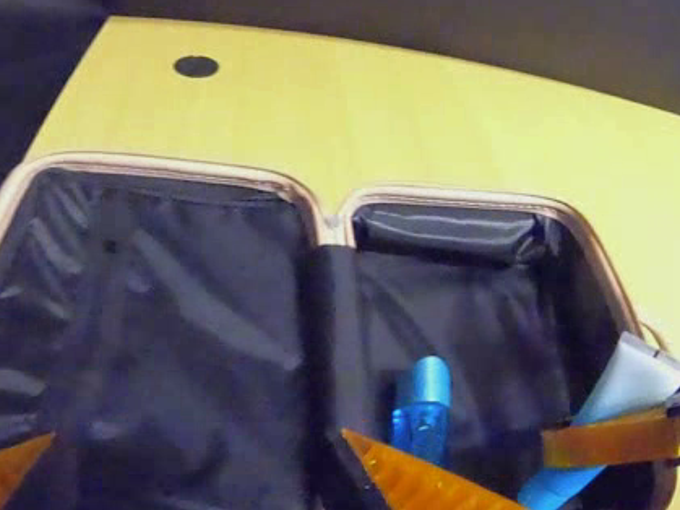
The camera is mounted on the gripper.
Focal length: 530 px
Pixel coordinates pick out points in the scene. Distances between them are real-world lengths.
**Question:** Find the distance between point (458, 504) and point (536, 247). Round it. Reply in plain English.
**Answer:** Point (458, 504) and point (536, 247) sit about 11 in from each other.

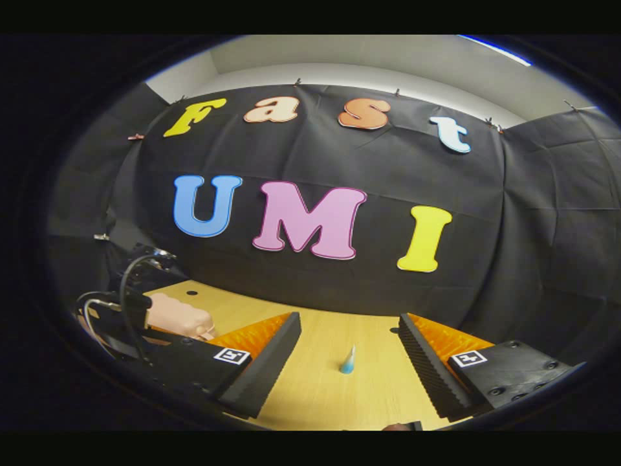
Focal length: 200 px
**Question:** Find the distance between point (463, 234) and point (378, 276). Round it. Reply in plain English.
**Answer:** Point (463, 234) and point (378, 276) sit about 16 in from each other.

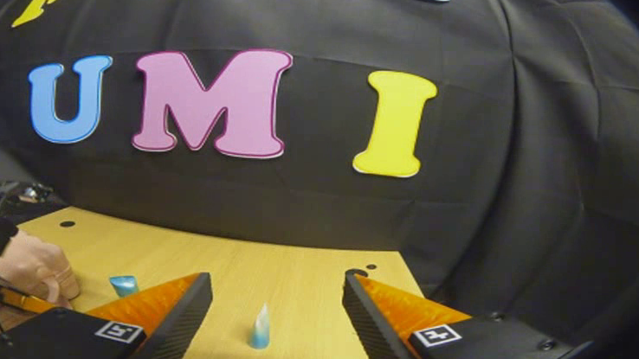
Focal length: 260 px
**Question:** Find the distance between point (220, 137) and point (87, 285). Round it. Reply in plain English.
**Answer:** Point (220, 137) and point (87, 285) sit about 19 in from each other.

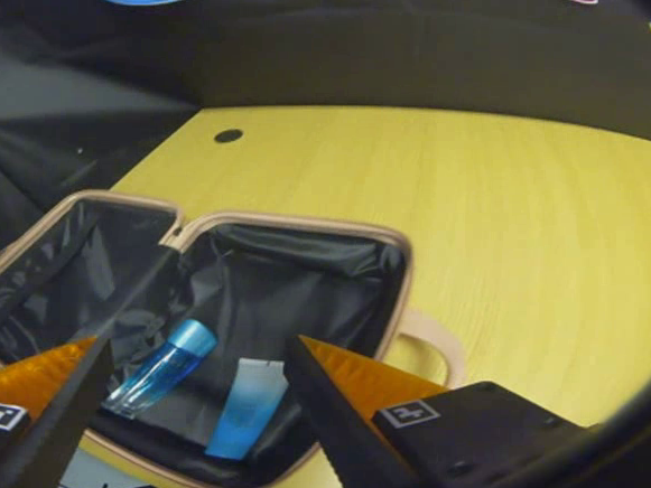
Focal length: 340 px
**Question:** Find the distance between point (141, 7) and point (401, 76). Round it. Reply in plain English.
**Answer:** Point (141, 7) and point (401, 76) sit about 17 in from each other.

